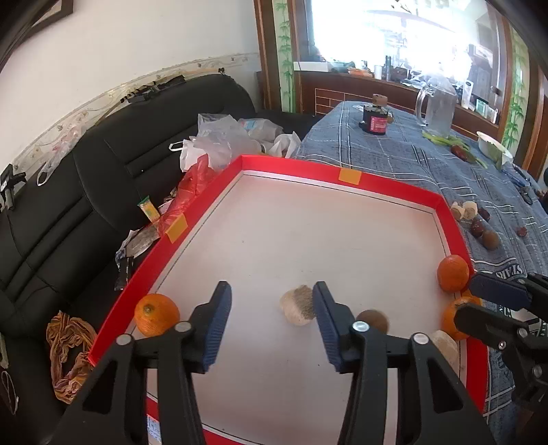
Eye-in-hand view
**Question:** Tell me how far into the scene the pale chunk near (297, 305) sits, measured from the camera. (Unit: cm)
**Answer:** Approx. 12.0 cm.

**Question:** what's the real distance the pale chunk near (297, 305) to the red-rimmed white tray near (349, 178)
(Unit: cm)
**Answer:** Approx. 16.5 cm.

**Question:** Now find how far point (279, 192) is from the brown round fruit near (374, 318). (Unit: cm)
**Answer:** Approx. 16.3 cm.

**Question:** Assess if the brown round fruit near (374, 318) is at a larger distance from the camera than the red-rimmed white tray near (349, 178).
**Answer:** Nope.

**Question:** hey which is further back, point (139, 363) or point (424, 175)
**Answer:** Point (424, 175).

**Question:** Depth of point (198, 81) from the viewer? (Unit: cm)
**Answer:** Approx. 85.7 cm.

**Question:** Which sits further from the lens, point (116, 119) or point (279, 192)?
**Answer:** Point (116, 119).

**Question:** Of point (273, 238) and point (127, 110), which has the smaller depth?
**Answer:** Point (273, 238).

